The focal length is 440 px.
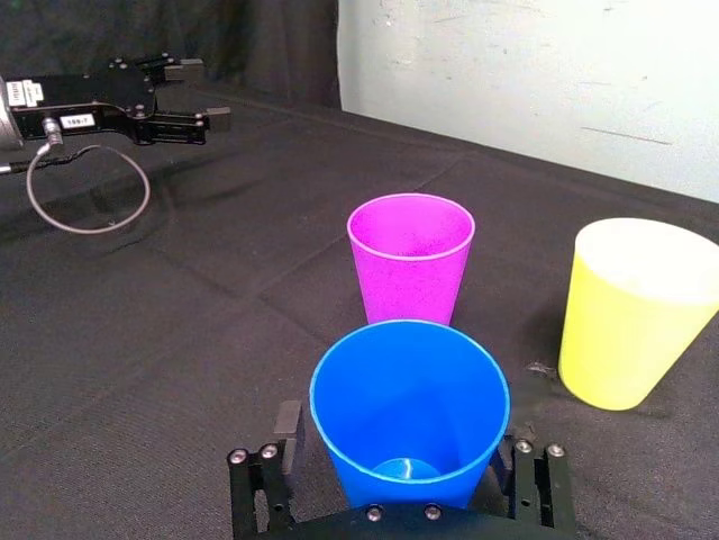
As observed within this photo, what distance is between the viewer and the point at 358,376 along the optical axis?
0.581ft

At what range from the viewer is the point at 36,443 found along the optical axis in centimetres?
22.4

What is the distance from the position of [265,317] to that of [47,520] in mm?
147

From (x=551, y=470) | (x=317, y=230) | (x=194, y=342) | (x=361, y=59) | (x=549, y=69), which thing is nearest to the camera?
(x=551, y=470)

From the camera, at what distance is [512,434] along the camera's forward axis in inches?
6.20

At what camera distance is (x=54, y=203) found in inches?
17.20

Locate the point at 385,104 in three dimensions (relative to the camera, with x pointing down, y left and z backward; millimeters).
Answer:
(-358, -46, -915)

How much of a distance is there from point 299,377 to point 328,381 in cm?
8.9

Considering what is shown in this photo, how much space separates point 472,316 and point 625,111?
0.524 m

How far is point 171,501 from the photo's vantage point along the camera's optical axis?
198 mm

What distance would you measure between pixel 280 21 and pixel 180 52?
0.644 feet

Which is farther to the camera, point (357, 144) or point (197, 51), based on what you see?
point (197, 51)

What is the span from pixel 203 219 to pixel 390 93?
0.620 m

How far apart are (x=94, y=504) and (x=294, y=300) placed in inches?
6.14

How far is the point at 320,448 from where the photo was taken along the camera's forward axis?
21.7 centimetres

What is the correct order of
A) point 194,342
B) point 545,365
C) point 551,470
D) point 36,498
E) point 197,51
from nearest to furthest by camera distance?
point 551,470 → point 36,498 → point 545,365 → point 194,342 → point 197,51

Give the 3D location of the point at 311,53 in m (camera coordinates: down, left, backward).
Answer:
(-0.421, 0.098, -0.828)

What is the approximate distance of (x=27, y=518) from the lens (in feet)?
0.638

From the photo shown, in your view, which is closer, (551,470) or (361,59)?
(551,470)

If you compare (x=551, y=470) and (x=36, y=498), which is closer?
(x=551, y=470)

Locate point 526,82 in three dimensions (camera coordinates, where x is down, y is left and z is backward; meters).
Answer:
(-0.310, -0.259, -0.701)

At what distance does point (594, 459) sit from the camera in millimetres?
206

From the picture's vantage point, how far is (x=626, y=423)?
0.220m
